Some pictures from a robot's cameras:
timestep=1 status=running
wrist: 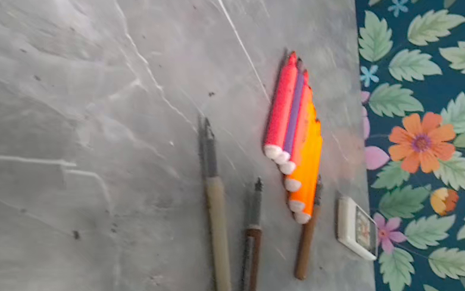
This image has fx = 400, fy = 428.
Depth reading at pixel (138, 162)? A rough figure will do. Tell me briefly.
About 234 mm.
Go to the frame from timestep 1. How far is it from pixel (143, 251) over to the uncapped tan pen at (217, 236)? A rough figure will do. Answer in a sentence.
That's roughly 74 mm.
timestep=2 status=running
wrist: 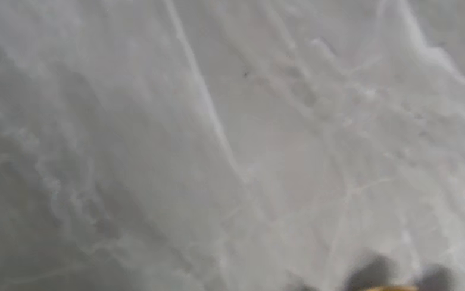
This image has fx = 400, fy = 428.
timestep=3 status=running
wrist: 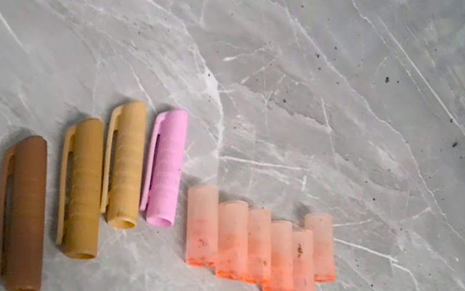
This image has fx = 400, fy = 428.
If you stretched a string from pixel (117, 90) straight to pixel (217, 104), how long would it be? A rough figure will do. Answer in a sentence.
It's about 64 mm.
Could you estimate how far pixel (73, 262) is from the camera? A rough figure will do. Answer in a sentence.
It's roughly 151 mm from the lens.
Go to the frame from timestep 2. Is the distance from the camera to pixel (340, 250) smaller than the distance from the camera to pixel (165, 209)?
No.
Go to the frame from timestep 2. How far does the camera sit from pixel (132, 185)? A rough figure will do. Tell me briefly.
Around 97 mm.
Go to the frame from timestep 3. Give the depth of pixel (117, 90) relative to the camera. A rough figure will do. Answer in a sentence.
The camera is 198 mm from pixel (117, 90).
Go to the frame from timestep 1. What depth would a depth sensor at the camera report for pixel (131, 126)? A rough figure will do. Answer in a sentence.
It's roughly 234 mm from the lens.
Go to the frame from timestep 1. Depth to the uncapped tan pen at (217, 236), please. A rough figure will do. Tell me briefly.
About 289 mm.
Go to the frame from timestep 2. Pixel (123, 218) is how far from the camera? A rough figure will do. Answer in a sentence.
The depth is 95 mm.
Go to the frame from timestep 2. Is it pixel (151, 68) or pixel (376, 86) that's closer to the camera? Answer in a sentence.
Pixel (151, 68) is closest.
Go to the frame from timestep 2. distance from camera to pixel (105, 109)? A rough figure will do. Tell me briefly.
Around 97 mm.
